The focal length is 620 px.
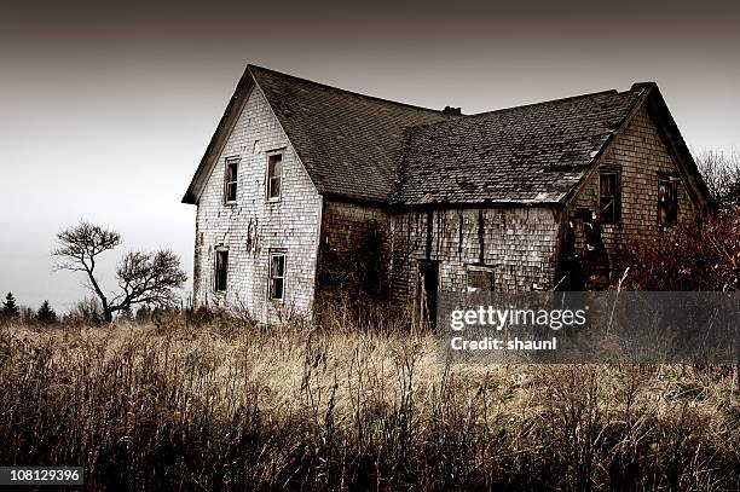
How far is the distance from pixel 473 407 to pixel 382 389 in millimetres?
876

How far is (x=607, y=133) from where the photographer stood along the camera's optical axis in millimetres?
13742

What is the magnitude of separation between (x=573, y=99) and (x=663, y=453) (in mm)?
12680

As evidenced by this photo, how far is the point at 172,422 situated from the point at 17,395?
1.39 meters

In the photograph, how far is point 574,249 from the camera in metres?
13.3

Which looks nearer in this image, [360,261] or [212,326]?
[212,326]

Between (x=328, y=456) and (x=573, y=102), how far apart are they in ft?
44.0

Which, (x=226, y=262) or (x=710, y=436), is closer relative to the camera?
(x=710, y=436)

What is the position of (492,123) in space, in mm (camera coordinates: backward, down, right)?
(-17594, -3480, 3497)

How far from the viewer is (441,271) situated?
15383 mm

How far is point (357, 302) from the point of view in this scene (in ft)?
49.6

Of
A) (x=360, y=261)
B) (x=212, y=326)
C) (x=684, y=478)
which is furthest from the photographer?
(x=360, y=261)

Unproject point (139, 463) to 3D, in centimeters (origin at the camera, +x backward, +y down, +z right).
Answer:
(-491, 173, -183)

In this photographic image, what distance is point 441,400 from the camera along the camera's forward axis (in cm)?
576

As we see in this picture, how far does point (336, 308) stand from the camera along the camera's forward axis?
49.2 feet

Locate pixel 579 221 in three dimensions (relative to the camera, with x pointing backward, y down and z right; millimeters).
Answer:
(-13445, -527, 4568)

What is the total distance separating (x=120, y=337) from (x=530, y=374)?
697 centimetres

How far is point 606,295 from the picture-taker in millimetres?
12148

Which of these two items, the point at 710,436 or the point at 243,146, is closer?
the point at 710,436

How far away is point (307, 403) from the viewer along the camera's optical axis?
6086mm

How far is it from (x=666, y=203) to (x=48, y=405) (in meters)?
14.4

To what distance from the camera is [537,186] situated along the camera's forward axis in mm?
13500

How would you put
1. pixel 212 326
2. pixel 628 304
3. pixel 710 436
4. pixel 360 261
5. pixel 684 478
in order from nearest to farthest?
1. pixel 684 478
2. pixel 710 436
3. pixel 628 304
4. pixel 212 326
5. pixel 360 261
